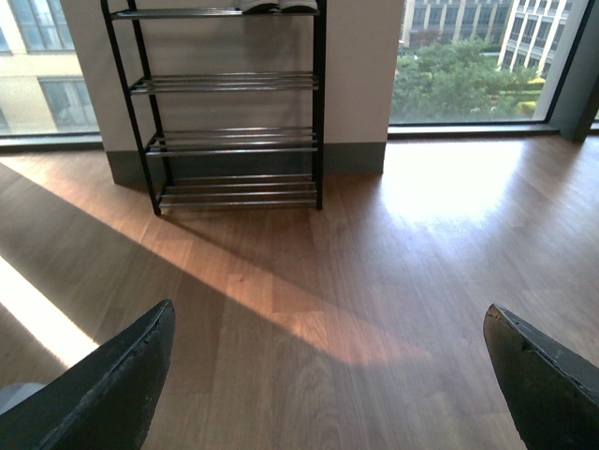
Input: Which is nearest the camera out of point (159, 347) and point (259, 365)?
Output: point (159, 347)
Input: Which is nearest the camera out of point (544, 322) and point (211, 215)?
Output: point (544, 322)
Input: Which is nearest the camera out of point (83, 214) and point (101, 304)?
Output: point (101, 304)
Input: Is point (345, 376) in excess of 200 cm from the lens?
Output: no
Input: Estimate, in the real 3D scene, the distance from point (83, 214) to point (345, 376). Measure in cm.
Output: approx. 92.2 cm
